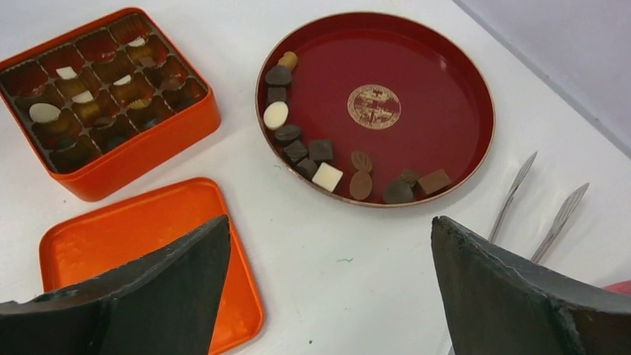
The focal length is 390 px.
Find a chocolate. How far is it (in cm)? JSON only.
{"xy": [436, 181], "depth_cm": 44.3}
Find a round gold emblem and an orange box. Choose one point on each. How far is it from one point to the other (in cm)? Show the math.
Round gold emblem: pixel (373, 103), depth ≈ 50.4 cm
Orange box: pixel (109, 74), depth ≈ 46.5 cm
Difference in the image plane ≈ 32.7 cm
Depth difference = 50.4 − 46.5 = 3.9 cm
Distance = √(difference in the image plane² + depth difference²) = √(32.7² + 3.9²) = 32.9 cm
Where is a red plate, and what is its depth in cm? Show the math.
Pixel: (378, 62)
Edges: (257, 109), (493, 109)
Apparent span = 493 − 257 = 236 px
True span ≈ 29.9 cm
Depth = focal length × true span ÷ apparent span = 390 × 29.9 ÷ 236 = 49.4 cm
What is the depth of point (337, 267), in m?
0.41
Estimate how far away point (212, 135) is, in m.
0.47
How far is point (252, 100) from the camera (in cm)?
49.6
